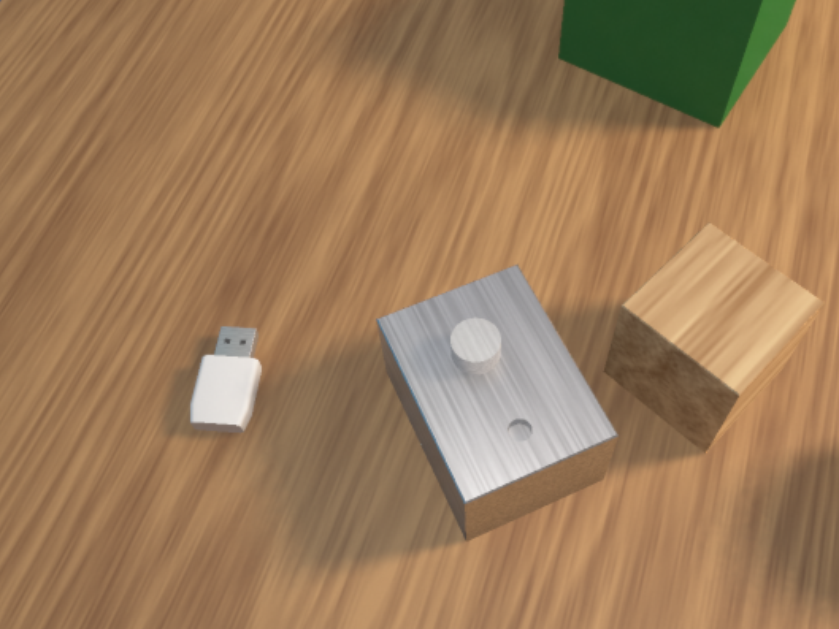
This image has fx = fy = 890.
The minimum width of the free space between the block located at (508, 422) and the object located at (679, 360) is 0.018m.
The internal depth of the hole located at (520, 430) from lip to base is 0.004m.
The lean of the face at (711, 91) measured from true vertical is 0 degrees.
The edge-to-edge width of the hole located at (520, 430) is 0.007m.
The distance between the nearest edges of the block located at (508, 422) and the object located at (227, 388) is 0.041m.
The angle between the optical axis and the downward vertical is 32 degrees.
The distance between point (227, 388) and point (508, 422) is 0.096m.
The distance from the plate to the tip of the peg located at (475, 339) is 0.008m.
